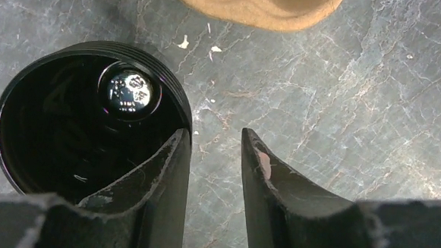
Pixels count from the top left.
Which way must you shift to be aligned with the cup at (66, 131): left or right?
Left, I think.
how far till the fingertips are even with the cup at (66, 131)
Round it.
I'd say 1 inch.
